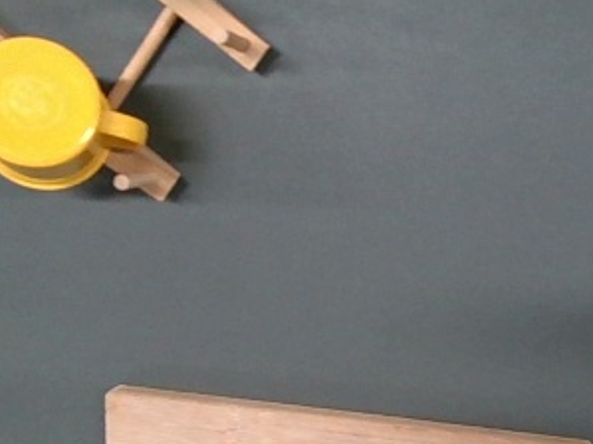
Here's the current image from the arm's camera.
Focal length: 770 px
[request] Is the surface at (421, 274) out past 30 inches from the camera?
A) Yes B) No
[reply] B) No
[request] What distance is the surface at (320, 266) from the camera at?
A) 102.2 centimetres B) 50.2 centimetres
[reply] B) 50.2 centimetres
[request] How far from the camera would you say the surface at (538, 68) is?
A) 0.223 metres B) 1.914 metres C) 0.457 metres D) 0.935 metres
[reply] C) 0.457 metres
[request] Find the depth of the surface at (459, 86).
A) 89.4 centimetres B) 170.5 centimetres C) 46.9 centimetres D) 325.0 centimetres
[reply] C) 46.9 centimetres
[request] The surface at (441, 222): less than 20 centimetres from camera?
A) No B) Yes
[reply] A) No
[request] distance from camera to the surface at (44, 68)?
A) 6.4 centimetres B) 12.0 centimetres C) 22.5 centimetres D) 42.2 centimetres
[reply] D) 42.2 centimetres
